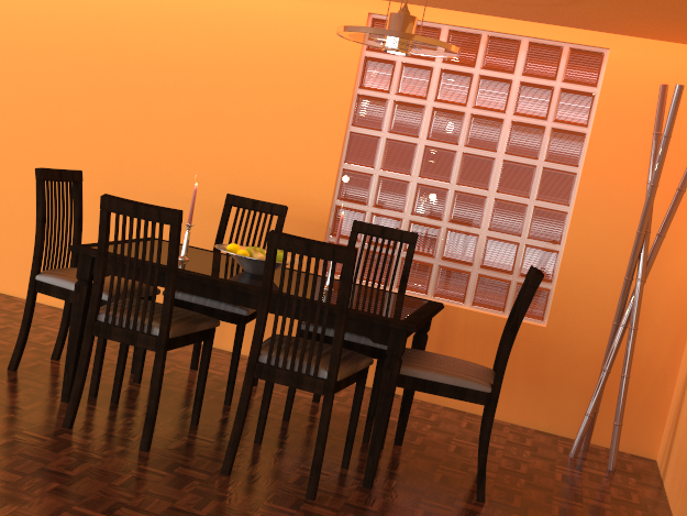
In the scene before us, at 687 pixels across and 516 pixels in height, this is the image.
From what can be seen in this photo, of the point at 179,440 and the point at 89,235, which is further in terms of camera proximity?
the point at 89,235

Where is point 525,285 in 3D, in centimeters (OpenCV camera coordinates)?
(65, 10, 352)

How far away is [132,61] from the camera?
4.83 meters

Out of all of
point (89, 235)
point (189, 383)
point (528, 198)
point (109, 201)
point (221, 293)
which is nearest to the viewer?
point (109, 201)

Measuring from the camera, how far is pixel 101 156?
4900 mm

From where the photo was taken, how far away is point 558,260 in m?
4.43

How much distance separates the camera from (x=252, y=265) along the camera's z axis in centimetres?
352

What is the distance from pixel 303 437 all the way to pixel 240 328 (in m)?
0.51

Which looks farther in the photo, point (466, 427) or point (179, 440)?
point (466, 427)

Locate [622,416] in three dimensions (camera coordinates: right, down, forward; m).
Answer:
(1.14, 0.65, 4.07)

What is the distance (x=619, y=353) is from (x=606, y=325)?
138 millimetres

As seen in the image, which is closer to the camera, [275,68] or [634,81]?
[634,81]

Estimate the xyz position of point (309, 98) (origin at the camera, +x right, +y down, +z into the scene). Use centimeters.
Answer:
(-16, -75, 464)

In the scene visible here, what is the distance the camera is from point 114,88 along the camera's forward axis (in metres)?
4.86

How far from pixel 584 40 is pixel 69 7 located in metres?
2.51

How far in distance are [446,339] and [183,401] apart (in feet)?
4.45

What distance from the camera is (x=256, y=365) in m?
3.07

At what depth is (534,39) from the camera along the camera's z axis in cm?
441

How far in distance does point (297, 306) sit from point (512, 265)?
1541 mm

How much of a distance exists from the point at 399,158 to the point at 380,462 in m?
1.59

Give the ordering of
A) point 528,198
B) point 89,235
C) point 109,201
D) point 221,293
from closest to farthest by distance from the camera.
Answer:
point 109,201, point 221,293, point 528,198, point 89,235

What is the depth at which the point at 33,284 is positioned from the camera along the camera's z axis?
3.70 meters

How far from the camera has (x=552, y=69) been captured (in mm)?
4388
